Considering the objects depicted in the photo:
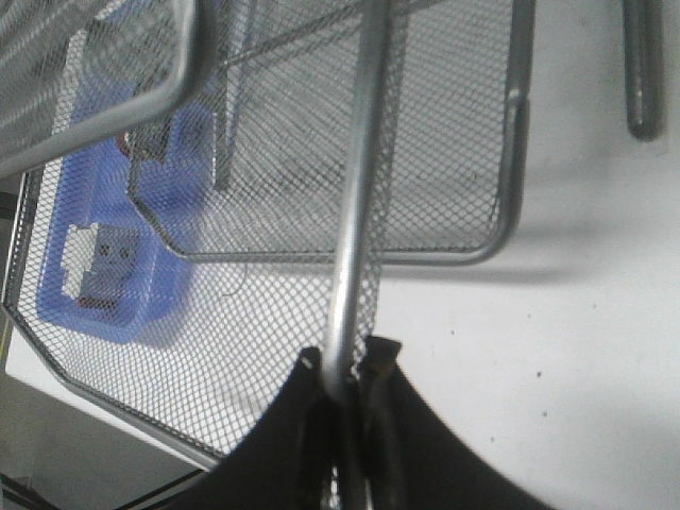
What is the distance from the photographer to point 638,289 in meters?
0.186

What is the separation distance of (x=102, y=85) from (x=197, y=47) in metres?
0.063

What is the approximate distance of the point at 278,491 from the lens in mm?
65

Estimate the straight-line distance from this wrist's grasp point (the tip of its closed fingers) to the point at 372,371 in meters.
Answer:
0.020

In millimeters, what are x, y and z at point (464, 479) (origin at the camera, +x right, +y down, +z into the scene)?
(16, 30, 66)

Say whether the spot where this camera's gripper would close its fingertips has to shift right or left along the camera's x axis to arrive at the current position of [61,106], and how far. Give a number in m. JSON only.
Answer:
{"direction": "left", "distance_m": 0.093}

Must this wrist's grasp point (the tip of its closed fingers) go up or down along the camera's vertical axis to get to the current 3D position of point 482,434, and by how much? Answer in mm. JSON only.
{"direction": "down", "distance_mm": 46}

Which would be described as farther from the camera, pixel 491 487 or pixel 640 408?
pixel 640 408

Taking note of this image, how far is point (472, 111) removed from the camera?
0.245 metres

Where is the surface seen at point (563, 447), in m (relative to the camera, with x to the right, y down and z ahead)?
(0.083, 0.075, 0.192)

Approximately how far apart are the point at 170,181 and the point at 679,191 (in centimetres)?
28.1

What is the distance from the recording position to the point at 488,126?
23.8cm

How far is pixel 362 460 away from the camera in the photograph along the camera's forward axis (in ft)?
0.310

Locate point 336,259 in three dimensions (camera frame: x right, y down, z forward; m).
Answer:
(0.000, 0.003, 0.099)

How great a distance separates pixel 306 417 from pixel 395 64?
7.0 centimetres

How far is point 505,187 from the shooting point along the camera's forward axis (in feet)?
0.548

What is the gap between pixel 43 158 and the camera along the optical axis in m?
0.177

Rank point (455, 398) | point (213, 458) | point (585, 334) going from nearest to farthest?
point (585, 334) < point (455, 398) < point (213, 458)

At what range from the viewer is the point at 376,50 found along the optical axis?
0.099 meters

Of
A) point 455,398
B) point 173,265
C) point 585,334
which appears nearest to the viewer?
point 585,334

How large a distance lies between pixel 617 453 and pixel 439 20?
0.692 ft

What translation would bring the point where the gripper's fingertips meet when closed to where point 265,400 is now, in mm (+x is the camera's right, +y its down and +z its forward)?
(-44, 59, 186)

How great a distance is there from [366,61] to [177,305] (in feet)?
1.067

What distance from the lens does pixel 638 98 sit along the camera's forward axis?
192 mm

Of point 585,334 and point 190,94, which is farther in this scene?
point 585,334

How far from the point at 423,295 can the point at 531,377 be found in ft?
0.202
